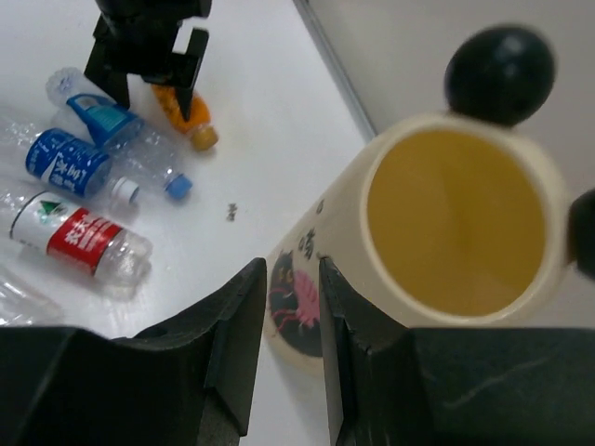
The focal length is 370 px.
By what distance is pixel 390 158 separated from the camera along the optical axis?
0.962 ft

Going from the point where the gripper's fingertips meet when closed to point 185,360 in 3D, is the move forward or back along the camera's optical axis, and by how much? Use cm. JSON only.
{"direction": "back", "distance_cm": 9.6}

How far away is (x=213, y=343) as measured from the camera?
70 mm

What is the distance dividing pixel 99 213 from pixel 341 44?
2.050 ft

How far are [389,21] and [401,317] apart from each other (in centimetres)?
61.6

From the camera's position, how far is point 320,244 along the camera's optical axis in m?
0.335

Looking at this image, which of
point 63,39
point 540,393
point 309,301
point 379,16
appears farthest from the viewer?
point 379,16

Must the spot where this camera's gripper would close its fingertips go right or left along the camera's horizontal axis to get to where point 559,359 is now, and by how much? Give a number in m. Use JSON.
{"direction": "right", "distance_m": 0.028}

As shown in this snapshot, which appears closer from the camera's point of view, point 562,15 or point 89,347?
point 89,347

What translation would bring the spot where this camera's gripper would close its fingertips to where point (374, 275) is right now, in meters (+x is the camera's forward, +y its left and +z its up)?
(0.129, -0.058, -0.023)

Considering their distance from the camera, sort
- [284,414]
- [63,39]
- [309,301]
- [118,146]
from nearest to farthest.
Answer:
[309,301] < [284,414] < [118,146] < [63,39]

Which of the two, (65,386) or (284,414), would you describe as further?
(284,414)

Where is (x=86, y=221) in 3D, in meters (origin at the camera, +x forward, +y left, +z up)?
(0.387, 0.234, -0.001)

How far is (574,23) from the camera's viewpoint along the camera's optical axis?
445 millimetres

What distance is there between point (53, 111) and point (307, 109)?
0.408 meters

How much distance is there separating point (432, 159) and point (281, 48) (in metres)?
0.560

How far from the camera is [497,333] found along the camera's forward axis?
33 mm

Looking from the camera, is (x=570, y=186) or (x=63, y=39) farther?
(x=63, y=39)

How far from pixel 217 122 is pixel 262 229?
0.657 feet

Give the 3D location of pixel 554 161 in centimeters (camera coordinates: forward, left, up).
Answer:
(48.7, -33.5, 8.0)

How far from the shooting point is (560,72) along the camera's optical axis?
1.524ft

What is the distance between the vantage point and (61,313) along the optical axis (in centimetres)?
39.1

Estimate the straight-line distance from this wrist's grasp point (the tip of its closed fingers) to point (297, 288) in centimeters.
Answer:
23.3

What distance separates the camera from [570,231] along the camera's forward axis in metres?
0.251

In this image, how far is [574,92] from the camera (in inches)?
17.91

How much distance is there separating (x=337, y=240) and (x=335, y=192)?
51 mm

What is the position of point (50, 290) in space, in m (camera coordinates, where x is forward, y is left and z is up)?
(0.397, 0.281, -0.077)
